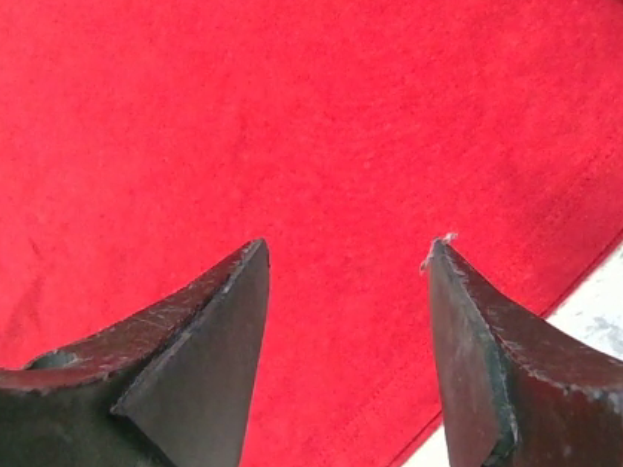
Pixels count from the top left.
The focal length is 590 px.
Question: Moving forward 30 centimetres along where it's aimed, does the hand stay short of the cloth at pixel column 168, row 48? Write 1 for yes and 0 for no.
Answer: 0

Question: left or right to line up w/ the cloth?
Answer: Left

